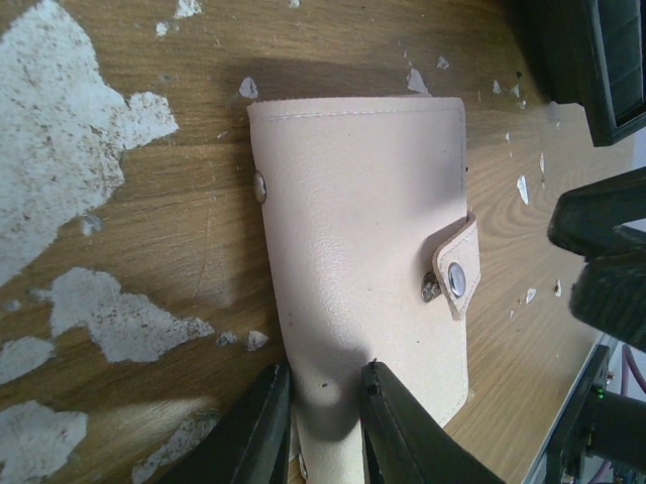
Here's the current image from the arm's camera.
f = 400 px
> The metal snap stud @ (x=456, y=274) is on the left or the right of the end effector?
right
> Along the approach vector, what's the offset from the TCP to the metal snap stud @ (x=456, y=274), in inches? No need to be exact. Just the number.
1
